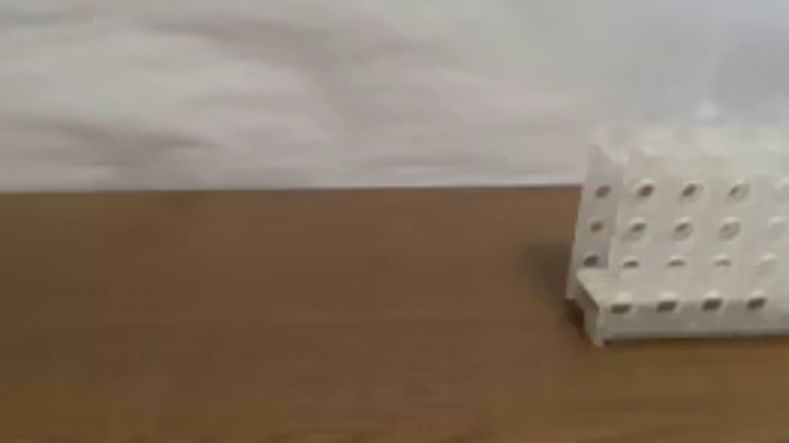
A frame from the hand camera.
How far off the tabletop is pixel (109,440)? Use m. approximately 0.000 m
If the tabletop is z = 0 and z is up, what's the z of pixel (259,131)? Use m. approximately 0.036 m
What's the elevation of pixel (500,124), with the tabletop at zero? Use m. approximately 0.039 m
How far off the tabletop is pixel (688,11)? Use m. approximately 0.109 m
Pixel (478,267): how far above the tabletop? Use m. approximately 0.000 m
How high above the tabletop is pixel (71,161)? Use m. approximately 0.018 m
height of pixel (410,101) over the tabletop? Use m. approximately 0.054 m
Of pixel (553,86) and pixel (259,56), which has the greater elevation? pixel (259,56)
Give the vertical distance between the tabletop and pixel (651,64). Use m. approximately 0.077 m
